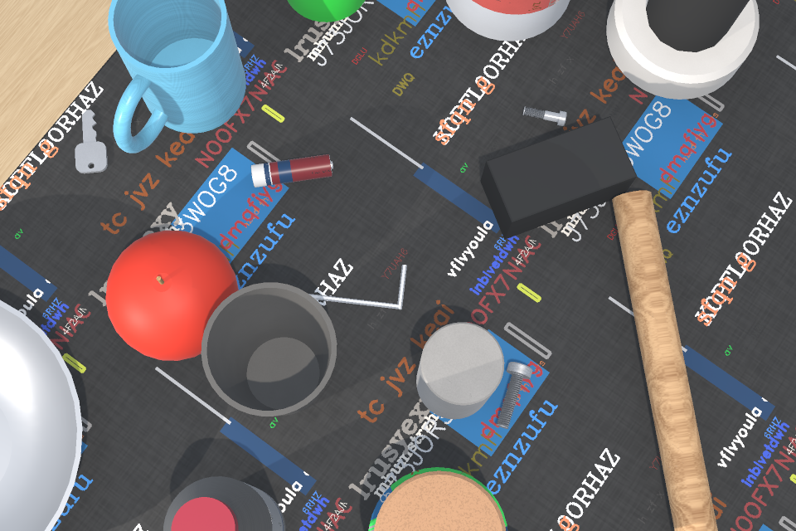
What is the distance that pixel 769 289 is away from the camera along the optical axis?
73.3cm

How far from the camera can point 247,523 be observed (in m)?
0.572

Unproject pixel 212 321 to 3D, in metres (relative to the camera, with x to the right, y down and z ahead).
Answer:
(-0.099, 0.030, 0.622)

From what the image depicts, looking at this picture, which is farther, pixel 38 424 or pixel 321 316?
pixel 38 424

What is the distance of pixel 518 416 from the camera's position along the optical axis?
71.2 centimetres

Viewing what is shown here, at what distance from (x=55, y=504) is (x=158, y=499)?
6.3cm

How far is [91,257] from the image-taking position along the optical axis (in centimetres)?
73.0

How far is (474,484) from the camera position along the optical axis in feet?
1.976

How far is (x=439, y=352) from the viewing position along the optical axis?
0.641 metres

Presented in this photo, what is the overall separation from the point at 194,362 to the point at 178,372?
0.036 feet

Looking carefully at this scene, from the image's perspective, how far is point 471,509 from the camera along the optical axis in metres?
0.599

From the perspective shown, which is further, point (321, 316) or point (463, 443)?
point (463, 443)

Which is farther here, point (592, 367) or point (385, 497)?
point (592, 367)

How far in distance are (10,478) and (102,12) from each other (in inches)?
43.55

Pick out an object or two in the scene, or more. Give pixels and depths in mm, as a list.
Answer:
- key (90, 148): 744 mm

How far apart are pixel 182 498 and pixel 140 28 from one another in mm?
295

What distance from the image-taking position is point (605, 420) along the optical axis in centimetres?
71.2

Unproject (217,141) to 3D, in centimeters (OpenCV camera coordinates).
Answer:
(-11.6, -8.0, 74.9)
